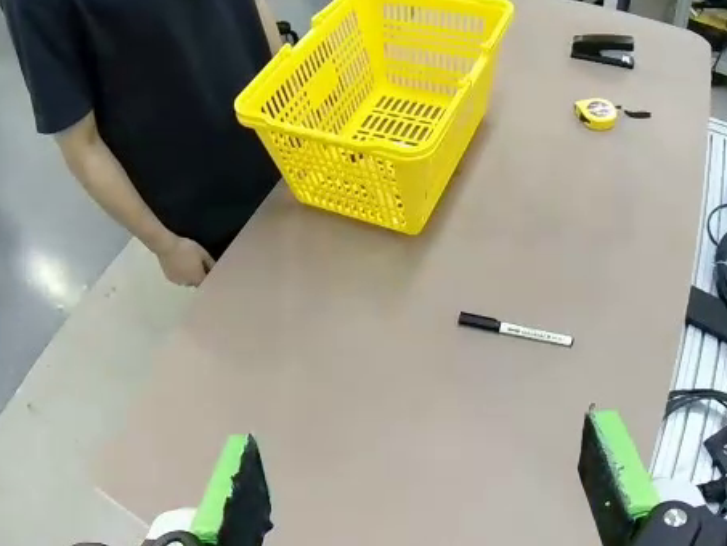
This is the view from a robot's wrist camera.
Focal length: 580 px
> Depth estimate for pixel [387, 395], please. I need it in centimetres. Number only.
63.4
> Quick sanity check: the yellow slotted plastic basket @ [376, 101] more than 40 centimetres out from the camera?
Yes
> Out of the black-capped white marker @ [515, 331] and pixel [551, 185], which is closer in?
black-capped white marker @ [515, 331]
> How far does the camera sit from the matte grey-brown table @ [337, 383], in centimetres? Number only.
65.0
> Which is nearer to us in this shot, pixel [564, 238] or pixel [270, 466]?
pixel [270, 466]
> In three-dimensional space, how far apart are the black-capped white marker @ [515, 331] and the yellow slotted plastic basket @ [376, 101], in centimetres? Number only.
46.4
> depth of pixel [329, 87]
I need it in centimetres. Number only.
83.4
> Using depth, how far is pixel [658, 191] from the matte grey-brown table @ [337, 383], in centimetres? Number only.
52.8
